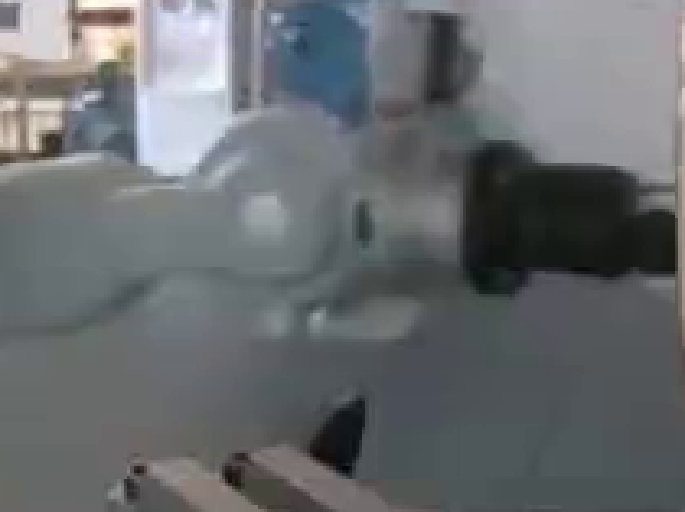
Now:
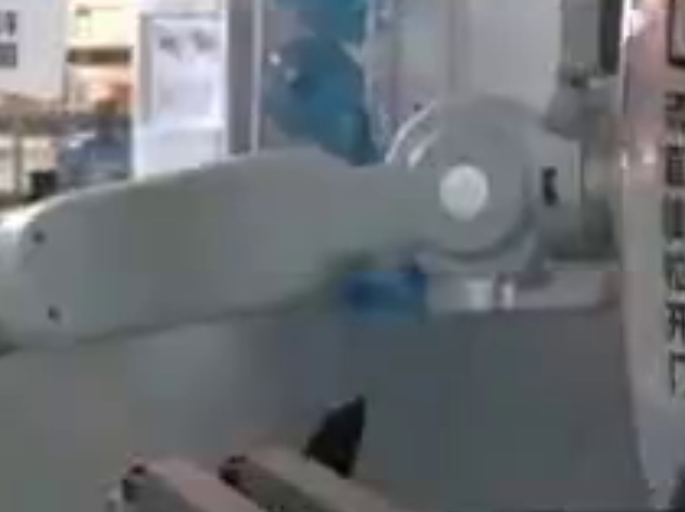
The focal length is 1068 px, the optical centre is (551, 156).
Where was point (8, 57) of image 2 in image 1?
[9, 17]
